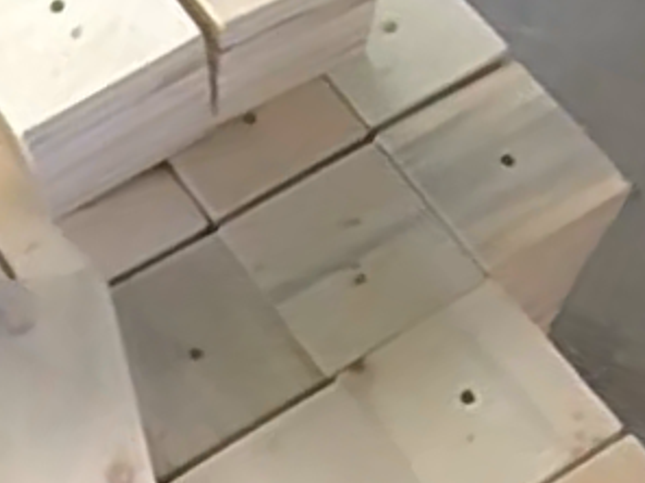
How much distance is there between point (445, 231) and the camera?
0.641 m

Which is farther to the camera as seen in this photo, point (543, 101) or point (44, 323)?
point (543, 101)

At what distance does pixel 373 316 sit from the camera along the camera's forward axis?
2.025 ft

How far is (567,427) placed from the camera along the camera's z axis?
0.595 m

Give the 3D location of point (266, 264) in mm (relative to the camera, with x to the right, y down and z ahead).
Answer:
(-26, 11, 625)

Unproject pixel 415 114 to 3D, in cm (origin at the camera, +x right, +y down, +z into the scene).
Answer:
(4.5, -6.2, 67.0)

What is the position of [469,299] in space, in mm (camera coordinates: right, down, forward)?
(67, 26, 625)

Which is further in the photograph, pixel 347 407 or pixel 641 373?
pixel 641 373

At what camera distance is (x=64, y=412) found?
55.9 centimetres

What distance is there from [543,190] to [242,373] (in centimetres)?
17.2

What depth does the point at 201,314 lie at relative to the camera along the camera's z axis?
61.0cm

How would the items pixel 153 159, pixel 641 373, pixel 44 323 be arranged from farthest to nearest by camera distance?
pixel 641 373, pixel 153 159, pixel 44 323

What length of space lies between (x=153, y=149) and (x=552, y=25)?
19.48 inches

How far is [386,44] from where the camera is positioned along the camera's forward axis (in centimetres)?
69.2

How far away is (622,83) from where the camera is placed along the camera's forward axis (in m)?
1.027

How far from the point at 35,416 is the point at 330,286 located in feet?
0.483

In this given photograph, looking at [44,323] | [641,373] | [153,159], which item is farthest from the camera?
[641,373]

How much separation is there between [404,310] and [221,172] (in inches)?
4.30

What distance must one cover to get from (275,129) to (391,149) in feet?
0.184

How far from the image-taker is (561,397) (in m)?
0.602

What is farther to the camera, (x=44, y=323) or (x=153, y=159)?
(x=153, y=159)

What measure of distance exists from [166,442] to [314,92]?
19.4cm

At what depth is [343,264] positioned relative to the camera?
629 millimetres
